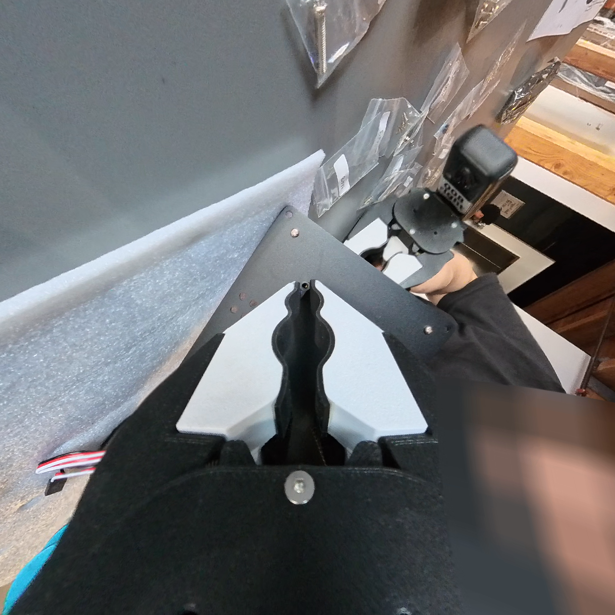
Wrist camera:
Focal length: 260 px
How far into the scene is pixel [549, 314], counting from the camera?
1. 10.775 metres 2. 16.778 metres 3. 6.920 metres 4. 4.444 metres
4. 4.444 metres

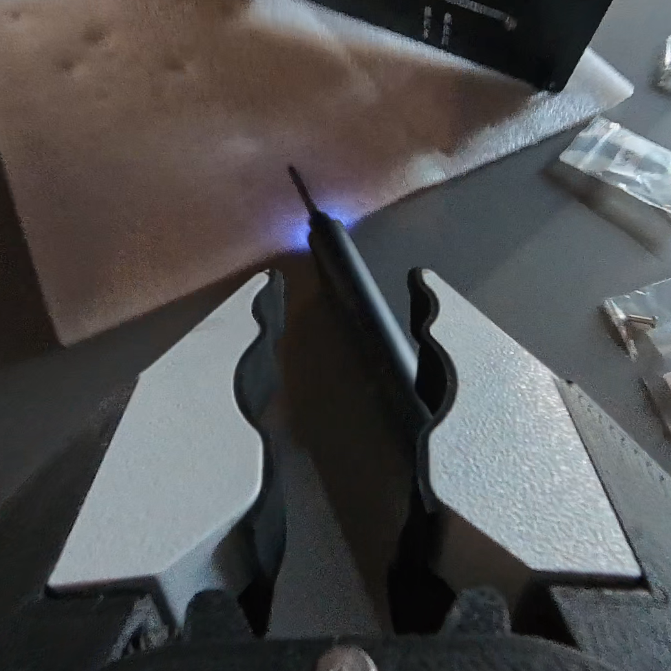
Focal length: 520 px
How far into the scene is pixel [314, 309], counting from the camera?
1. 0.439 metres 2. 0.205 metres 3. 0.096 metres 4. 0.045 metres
2. 0.205 metres

